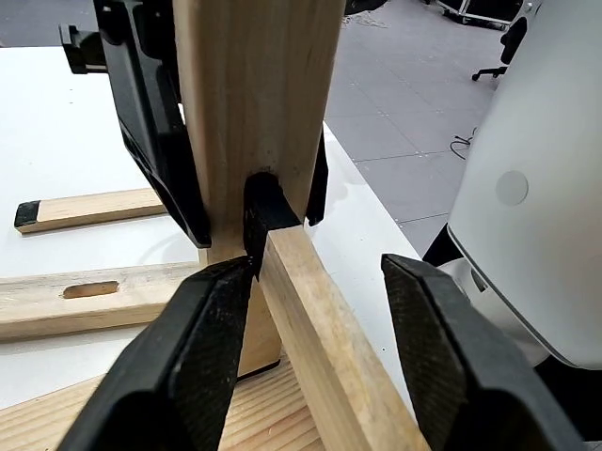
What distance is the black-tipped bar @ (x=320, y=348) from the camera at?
Roughly 6.9 cm.
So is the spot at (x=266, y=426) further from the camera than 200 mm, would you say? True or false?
False.
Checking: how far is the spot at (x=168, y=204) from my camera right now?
Roughly 9.7 cm from the viewpoint.
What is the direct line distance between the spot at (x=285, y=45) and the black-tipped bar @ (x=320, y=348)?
My estimate is 8.1 cm.
